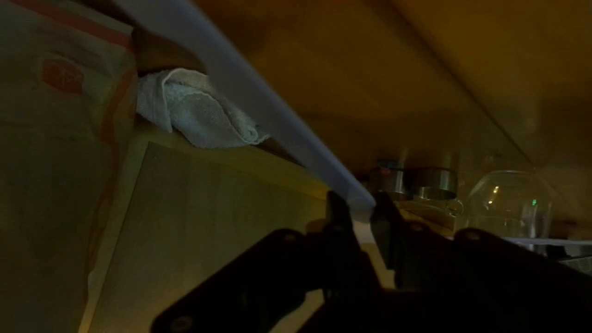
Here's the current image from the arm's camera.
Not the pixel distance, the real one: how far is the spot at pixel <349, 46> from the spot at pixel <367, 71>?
about 0.032 m
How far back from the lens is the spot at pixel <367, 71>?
about 0.251 m
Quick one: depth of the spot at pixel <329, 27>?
about 0.213 m
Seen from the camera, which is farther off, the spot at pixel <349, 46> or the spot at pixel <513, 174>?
the spot at pixel <513, 174>
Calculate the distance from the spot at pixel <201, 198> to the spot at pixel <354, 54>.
about 0.268 m
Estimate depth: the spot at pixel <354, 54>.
about 0.234 m
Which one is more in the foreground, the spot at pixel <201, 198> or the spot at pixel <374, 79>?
the spot at pixel <374, 79>
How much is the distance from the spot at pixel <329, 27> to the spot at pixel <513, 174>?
about 0.313 m
